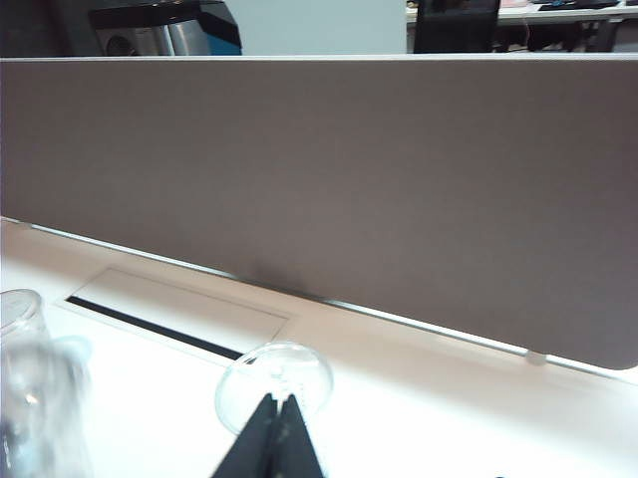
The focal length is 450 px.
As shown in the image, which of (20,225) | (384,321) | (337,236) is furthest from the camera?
(20,225)

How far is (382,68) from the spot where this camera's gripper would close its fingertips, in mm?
388

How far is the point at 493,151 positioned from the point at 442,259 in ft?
0.47

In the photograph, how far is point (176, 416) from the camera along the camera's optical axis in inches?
20.84

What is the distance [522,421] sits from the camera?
480mm

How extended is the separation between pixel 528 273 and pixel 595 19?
310.6 centimetres

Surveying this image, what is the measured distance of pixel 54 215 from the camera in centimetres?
88.7

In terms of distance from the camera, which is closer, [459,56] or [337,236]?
[459,56]

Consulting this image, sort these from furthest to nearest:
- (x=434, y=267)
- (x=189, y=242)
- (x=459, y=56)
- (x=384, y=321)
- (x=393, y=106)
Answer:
(x=189, y=242), (x=384, y=321), (x=434, y=267), (x=393, y=106), (x=459, y=56)

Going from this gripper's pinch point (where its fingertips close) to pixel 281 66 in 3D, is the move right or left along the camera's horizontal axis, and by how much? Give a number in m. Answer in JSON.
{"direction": "left", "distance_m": 0.036}

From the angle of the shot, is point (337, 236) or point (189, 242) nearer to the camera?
point (337, 236)

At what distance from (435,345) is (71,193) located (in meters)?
0.67

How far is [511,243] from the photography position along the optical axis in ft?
1.53

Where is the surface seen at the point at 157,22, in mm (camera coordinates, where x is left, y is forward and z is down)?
(389, 1058, -500)

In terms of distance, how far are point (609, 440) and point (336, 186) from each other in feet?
1.26

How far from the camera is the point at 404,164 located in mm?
470

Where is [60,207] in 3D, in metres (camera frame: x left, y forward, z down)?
(0.498, 0.858, -0.056)

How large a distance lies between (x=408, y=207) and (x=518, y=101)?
0.517 ft

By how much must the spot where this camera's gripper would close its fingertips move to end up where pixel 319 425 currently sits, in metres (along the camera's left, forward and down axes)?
(-0.003, 0.404, 0.170)

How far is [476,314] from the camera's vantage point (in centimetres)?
54.2

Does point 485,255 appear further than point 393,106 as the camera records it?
Yes

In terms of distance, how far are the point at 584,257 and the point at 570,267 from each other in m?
0.02

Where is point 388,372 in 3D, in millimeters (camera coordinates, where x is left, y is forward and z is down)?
(-77, 552, 165)

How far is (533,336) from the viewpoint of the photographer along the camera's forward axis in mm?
520

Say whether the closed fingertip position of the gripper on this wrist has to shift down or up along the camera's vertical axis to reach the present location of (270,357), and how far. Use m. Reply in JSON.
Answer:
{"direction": "down", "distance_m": 0.065}

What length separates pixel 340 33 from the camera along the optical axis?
1.58 metres

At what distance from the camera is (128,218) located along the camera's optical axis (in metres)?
0.77
